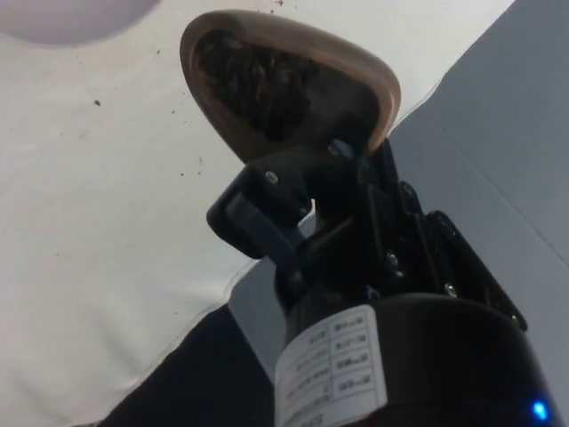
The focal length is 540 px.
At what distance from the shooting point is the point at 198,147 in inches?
20.07

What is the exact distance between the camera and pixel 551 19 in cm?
105.7

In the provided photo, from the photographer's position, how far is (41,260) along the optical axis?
518 mm

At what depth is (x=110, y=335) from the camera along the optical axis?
2.430ft

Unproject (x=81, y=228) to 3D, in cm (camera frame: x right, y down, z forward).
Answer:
(-19.3, 0.5, 51.1)

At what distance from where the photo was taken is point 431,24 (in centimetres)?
56.1

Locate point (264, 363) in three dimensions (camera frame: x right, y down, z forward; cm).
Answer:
(-5.7, 37.0, 143.1)

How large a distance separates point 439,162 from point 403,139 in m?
0.10

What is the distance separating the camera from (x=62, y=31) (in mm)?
275

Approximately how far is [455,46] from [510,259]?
67.1cm

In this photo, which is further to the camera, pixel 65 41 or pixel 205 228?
pixel 205 228

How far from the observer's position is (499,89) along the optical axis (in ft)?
3.72

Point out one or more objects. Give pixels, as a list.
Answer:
- cup (285, 84)

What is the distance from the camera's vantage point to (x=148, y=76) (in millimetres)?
406

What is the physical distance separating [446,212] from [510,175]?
0.515 ft

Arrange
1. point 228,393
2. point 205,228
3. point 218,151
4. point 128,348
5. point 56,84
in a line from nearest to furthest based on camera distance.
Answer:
point 56,84, point 218,151, point 205,228, point 128,348, point 228,393

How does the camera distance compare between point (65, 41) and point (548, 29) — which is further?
point (548, 29)

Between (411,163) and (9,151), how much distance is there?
1.01 meters
